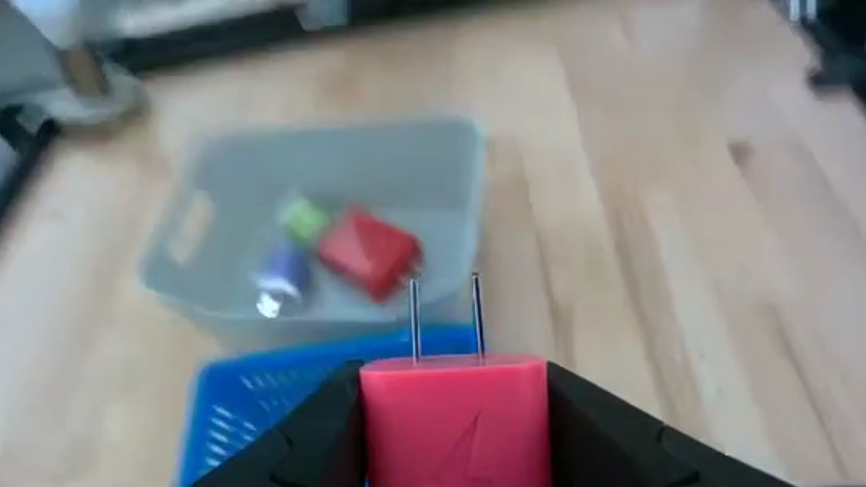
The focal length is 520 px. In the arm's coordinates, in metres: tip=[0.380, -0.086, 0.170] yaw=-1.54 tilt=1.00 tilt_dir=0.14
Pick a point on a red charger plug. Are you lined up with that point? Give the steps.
Red charger plug: pixel (455, 451)
Going straight down, the gripper lands at: (447, 379)
Error right in the image ≈ 0.001 m
Error up in the image ≈ -0.021 m
Image right, in the arm's axes = (cos(yaw), sin(yaw)) = (cos(-1.54), sin(-1.54)) = (0.031, -1.000)
Image up, in the arm's axes = (-sin(yaw), cos(yaw)) = (1.000, 0.031)
Move = error right × image right + error up × image up = 0.001 × (0.031, -1.000) + (-0.021) × (1.000, 0.031) = (-0.021, -0.002) m
Target = tip + move = (0.380, -0.086) + (-0.021, -0.002) = (0.359, -0.088) m
Distance to move = √((-0.021)² + (-0.002)²) = 0.021 m
Lined up (within 0.02 m)? 0.021 ≥ 0.02, so no
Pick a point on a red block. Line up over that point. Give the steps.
Red block: pixel (369, 250)
Going straight down, the gripper lands at: (447, 379)
Error right in the image ≈ -0.056 m
Error up in the image ≈ 0.169 m
Image right, in the arm's axes = (cos(yaw), sin(yaw)) = (cos(-1.54), sin(-1.54)) = (0.031, -1.000)
Image up, in the arm's axes = (-sin(yaw), cos(yaw)) = (1.000, 0.031)
Move = error right × image right + error up × image up = -0.056 × (0.031, -1.000) + 0.169 × (1.000, 0.031) = (0.167, 0.061) m
Target = tip + move = (0.380, -0.086) + (0.167, 0.061) = (0.547, -0.025) m
Distance to move = √(0.167² + 0.061²) = 0.178 m
Lined up before the move (within 0.02 m)? 0.178 ≥ 0.02, so no
